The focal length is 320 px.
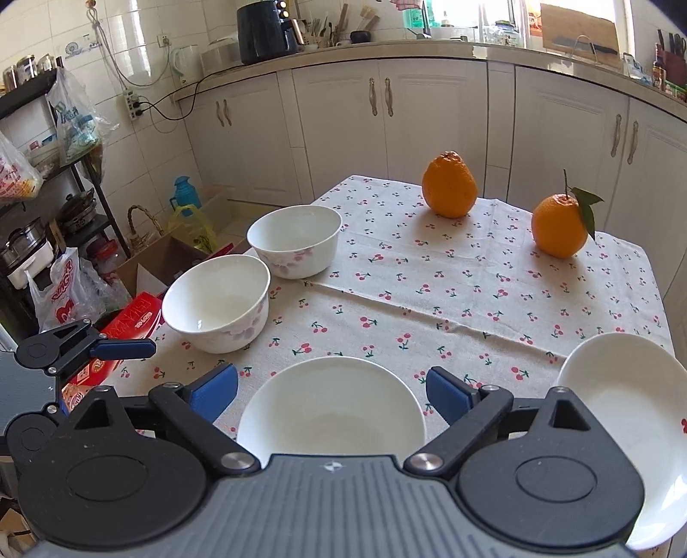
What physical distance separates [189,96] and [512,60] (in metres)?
1.55

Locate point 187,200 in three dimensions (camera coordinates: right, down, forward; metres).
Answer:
(-0.762, -0.495, 1.511)

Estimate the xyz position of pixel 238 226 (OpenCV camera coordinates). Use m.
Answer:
(-0.523, -0.383, 1.713)

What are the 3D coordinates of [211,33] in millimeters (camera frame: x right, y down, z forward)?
(-747, -1606, 1368)

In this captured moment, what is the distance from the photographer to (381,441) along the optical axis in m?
0.21

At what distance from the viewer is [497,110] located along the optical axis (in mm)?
775

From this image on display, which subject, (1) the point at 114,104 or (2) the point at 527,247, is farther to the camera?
(1) the point at 114,104

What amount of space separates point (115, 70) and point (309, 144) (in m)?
1.16

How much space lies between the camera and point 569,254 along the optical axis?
1.055ft

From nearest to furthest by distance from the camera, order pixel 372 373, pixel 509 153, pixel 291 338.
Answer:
pixel 372 373
pixel 291 338
pixel 509 153

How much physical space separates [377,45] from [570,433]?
1121 mm

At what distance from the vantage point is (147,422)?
7.8 centimetres

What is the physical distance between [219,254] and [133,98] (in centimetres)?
119.2

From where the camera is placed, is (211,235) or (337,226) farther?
(211,235)

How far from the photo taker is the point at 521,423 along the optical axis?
0.08 m

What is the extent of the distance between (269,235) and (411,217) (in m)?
0.20

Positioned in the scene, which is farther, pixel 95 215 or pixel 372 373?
pixel 95 215

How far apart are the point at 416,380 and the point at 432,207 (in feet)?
0.91

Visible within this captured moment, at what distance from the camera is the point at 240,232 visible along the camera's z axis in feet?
5.43

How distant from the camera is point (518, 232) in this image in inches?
15.39

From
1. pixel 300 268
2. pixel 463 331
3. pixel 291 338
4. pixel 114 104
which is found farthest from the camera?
pixel 114 104

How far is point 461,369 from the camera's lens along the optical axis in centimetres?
24.9

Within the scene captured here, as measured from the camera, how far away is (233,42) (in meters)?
1.16
